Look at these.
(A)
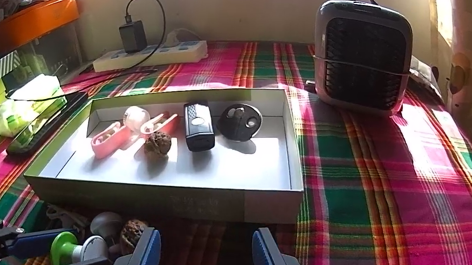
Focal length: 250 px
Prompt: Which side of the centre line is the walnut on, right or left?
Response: left

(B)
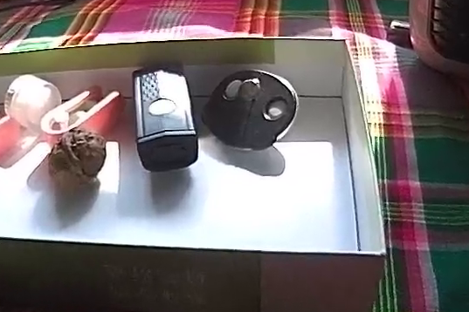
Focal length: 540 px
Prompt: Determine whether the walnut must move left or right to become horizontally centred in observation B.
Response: right

